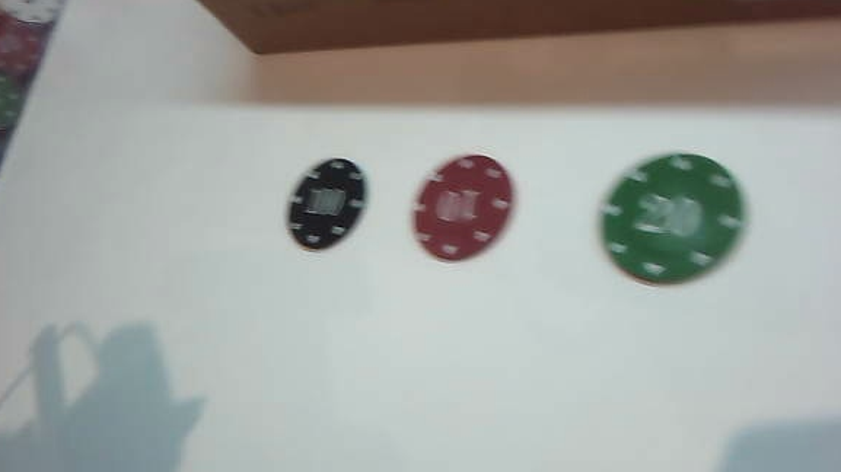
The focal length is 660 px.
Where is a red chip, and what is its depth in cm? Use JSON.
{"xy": [465, 201], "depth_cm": 22.8}
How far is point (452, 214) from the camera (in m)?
0.230
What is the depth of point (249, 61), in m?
0.324
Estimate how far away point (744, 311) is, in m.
0.171
